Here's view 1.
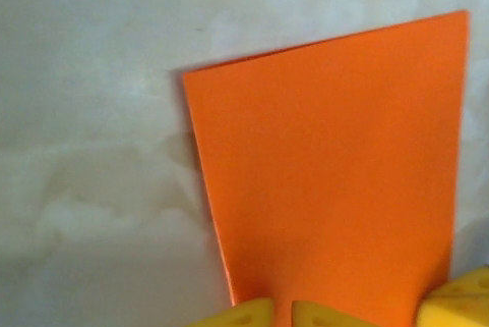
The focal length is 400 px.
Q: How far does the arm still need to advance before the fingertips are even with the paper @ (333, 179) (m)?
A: 0.024 m
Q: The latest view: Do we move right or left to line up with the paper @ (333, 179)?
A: right
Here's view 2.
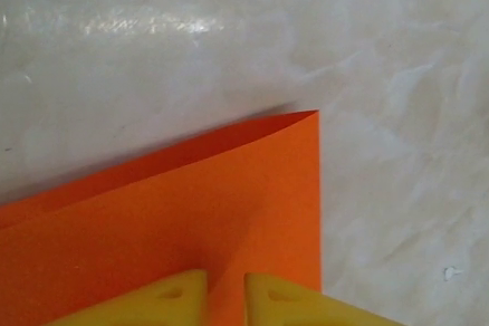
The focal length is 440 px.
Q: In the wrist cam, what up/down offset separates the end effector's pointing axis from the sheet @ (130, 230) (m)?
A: up: 0.018 m
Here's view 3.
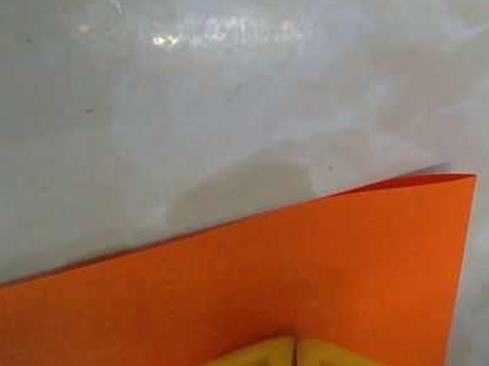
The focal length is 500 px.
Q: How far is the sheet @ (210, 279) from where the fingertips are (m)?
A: 0.029 m
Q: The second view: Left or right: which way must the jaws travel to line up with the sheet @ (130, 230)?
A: left
